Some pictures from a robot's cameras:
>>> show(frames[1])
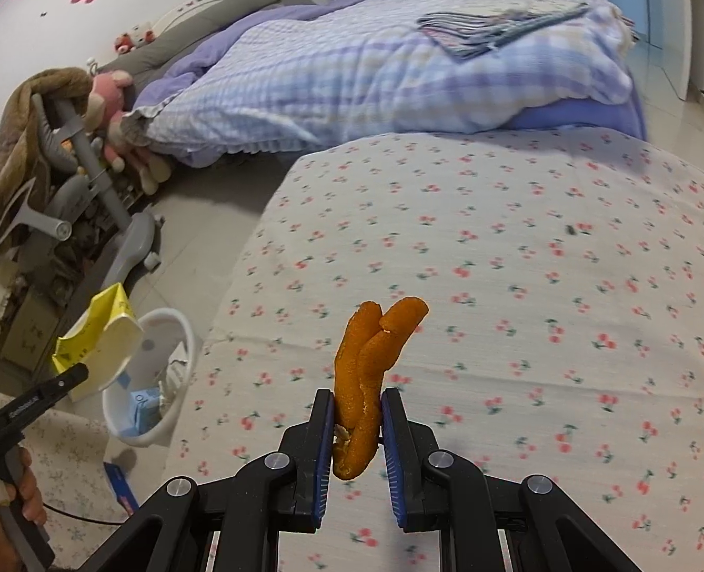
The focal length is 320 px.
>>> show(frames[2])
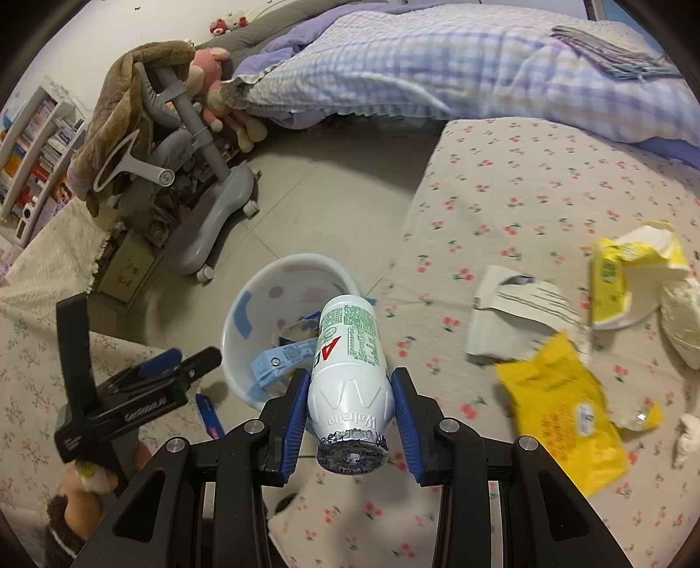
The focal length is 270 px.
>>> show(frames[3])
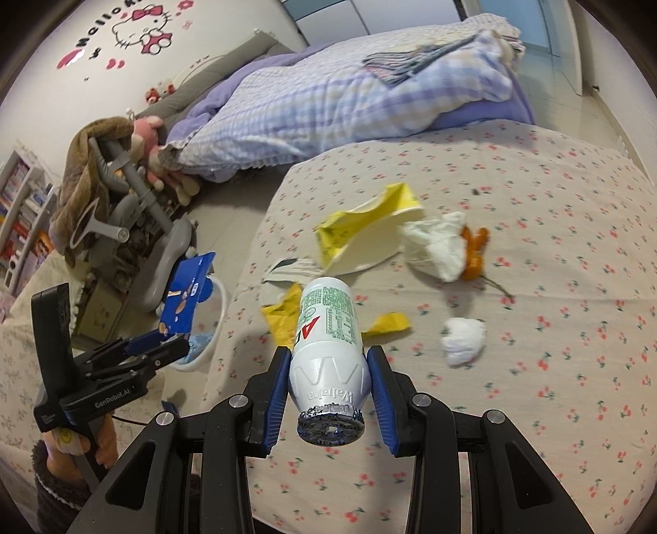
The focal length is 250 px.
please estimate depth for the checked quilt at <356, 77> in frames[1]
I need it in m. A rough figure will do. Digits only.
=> 0.45
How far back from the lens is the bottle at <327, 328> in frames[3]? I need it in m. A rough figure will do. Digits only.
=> 0.11
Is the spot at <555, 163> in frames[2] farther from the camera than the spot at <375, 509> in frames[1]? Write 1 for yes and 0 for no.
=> 1
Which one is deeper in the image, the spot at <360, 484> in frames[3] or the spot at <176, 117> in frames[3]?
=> spot at <176, 117> in frames[3]
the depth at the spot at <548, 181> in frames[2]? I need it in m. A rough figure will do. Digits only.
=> 0.20
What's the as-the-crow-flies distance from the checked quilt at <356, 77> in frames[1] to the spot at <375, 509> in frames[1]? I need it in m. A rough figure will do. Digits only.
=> 0.56
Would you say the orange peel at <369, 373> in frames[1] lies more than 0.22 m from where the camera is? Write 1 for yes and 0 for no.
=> 0
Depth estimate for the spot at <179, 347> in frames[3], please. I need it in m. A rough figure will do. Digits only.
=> 0.20
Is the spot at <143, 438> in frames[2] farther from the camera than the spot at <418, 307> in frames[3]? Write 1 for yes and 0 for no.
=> 1
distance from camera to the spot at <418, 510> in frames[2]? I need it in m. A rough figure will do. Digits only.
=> 0.15
